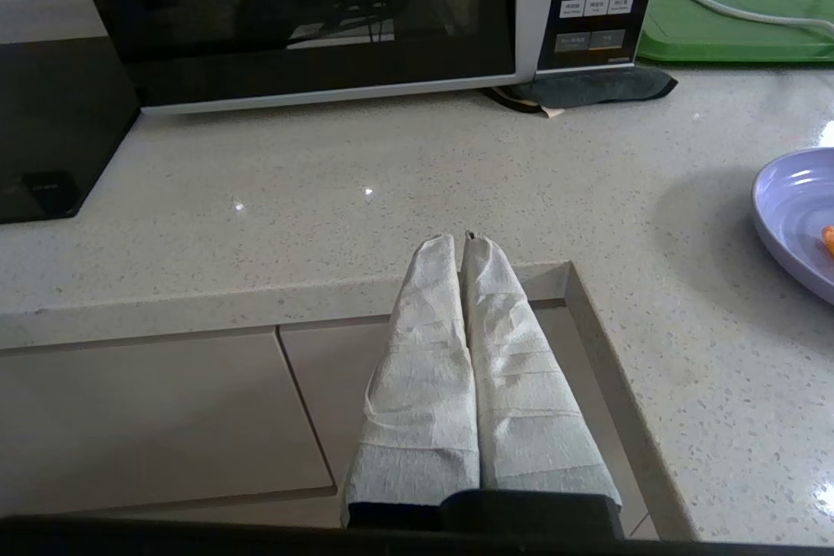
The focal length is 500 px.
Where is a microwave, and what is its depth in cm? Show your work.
Pixel: (218, 55)
Edge pixels: (119, 56), (634, 56)
Size in the image = 634 - 119 = 515 px
Actual size: about 49.1 cm
Distance from the camera = focal length * actual size / size in the image = 500 * 49.1 / 515 = 47.7 cm
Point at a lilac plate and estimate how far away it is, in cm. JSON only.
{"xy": [822, 188], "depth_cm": 38.4}
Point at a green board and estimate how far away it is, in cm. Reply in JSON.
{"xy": [688, 33], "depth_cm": 58.9}
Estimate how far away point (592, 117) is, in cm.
49.6
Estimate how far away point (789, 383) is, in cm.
27.7
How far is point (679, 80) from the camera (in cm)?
55.4
